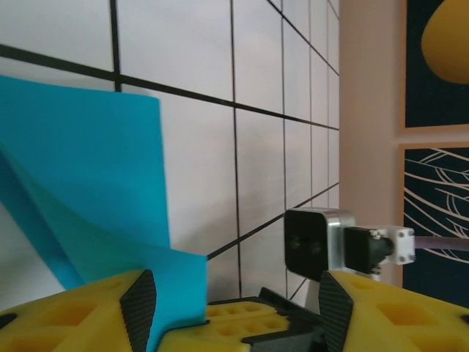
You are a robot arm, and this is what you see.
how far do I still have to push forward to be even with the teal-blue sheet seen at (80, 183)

approximately 0.029 metres

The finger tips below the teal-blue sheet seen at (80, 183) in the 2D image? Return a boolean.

true

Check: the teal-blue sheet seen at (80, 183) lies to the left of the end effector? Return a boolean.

true

